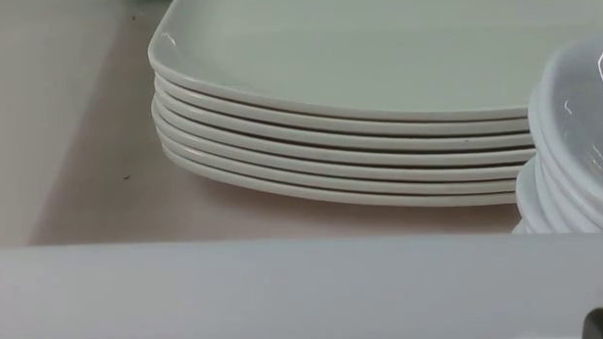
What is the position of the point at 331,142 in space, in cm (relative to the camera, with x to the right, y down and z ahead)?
(1.3, -1.1, 36.7)

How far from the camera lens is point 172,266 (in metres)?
0.15

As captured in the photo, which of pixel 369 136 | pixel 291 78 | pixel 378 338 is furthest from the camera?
pixel 291 78

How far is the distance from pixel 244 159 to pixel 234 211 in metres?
0.03

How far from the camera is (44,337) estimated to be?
0.15 metres

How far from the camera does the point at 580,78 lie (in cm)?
27.7

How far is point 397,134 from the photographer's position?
36.1 cm

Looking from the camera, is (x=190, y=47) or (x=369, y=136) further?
(x=190, y=47)

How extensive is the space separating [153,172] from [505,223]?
168mm

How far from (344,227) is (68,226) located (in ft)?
0.40

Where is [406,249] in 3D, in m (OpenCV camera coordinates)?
(0.018, 0.014, 0.155)

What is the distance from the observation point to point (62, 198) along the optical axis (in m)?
0.41

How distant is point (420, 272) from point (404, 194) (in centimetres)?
22.6

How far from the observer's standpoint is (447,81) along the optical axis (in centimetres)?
41.9

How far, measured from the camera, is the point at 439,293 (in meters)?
0.15

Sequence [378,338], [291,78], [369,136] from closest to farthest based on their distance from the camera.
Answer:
[378,338]
[369,136]
[291,78]

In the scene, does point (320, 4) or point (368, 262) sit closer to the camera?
point (368, 262)

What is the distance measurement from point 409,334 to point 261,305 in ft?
0.08

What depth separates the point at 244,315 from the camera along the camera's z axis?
147mm

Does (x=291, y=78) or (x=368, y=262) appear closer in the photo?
(x=368, y=262)

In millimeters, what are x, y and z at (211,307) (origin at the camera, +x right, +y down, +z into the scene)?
(-15, 23, 149)

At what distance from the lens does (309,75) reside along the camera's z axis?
0.42m

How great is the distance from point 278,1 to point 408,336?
36.4 centimetres
